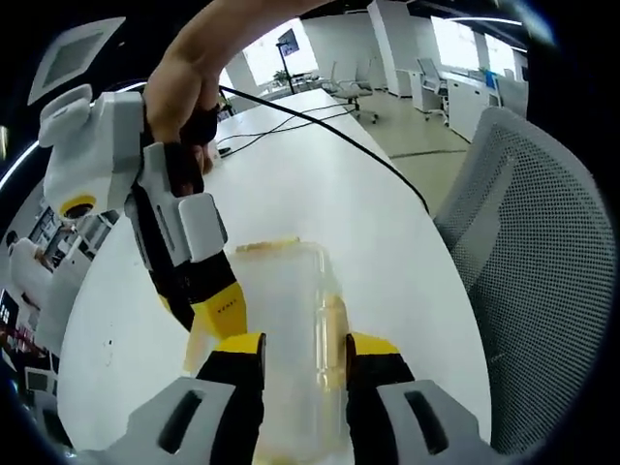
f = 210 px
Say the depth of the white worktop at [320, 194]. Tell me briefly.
The depth is 33.4 centimetres.

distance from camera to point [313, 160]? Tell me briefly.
Somewhere near 42.6 centimetres.

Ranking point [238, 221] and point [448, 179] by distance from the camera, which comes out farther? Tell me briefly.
It would be point [448, 179].

